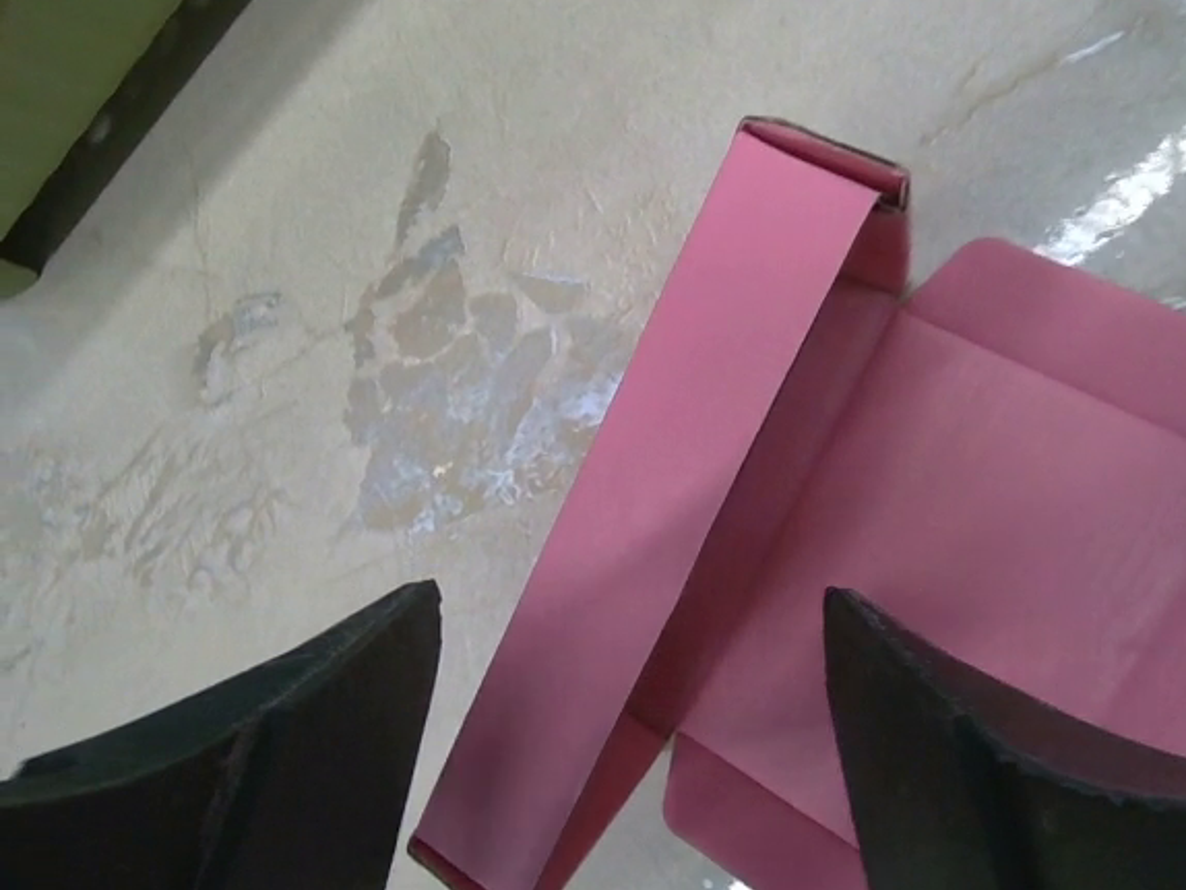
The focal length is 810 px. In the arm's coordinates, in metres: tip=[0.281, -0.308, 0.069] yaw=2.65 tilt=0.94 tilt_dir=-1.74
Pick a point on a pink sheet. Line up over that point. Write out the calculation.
Pink sheet: at (1013, 455)
Going straight down, the gripper lands at: (629, 604)
Offset right in the image: about 0.065 m
Offset up in the image: about 0.029 m
Image right, in the arm's axes = (cos(yaw), sin(yaw)) = (cos(2.65), sin(2.65)) = (-0.882, 0.472)
Image up, in the arm's axes = (-sin(yaw), cos(yaw)) = (-0.472, -0.882)
Move = offset right * image right + offset up * image up = 0.065 * (-0.882, 0.472) + 0.029 * (-0.472, -0.882) = (-0.071, 0.005) m
New position = tip + move = (0.281, -0.308) + (-0.071, 0.005) = (0.210, -0.303) m
Length of the move = sqrt((-0.071)^2 + 0.005^2) = 0.071 m
Lined up before moving (within 0.02 m)? 0.071 >= 0.02, so no
